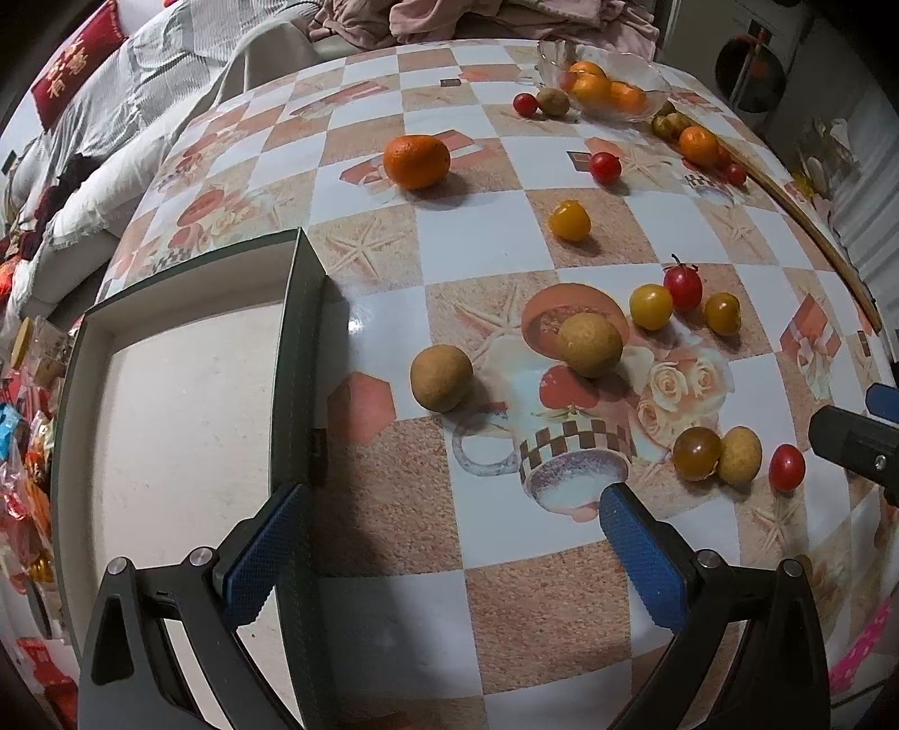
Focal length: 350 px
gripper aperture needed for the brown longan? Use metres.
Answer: Roughly 0.024 metres.
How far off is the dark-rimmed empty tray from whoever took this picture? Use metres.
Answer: Its depth is about 0.134 metres.
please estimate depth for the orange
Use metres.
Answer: Roughly 0.163 metres.
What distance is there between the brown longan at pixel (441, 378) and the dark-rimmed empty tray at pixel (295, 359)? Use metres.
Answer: I'd say 0.063 metres.
